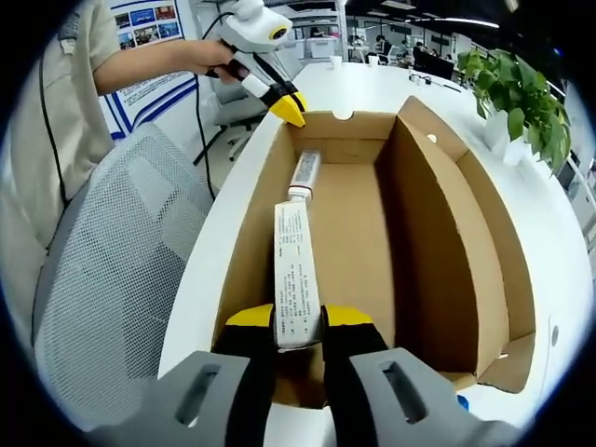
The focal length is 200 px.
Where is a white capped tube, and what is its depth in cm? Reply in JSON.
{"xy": [305, 167], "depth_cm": 24.8}
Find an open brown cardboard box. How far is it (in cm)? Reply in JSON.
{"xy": [438, 233], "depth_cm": 13.0}
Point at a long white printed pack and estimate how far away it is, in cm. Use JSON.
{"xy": [296, 270], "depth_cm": 12.6}
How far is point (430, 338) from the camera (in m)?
0.108
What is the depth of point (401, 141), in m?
0.204
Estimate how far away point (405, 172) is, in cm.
19.8
